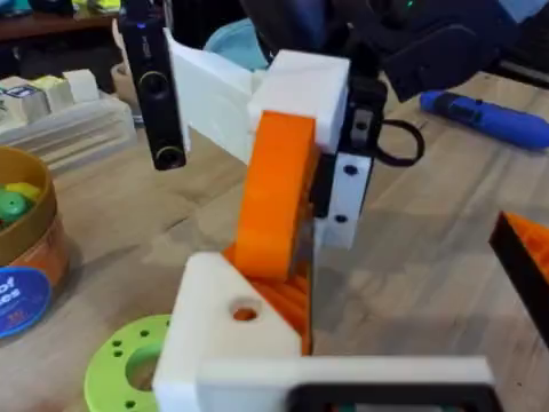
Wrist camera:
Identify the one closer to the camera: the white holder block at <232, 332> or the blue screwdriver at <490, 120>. white holder block
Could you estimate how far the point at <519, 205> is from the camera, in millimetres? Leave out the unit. 482
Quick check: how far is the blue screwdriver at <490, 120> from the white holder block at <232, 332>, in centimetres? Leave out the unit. 58.5
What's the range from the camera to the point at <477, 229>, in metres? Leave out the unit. 0.444
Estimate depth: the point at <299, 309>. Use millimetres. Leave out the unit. 173
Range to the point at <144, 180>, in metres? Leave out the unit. 0.492
